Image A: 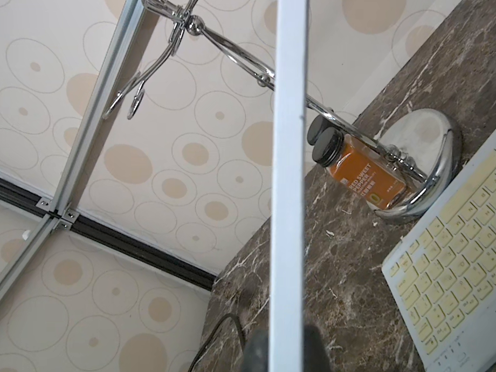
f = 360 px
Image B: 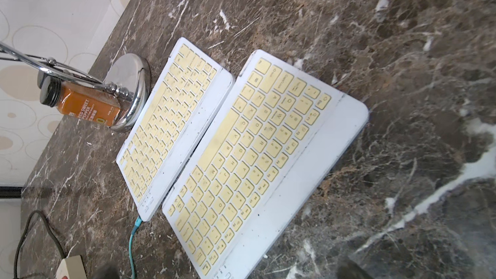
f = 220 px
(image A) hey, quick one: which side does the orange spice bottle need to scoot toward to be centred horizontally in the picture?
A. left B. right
A
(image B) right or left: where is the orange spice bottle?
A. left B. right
A
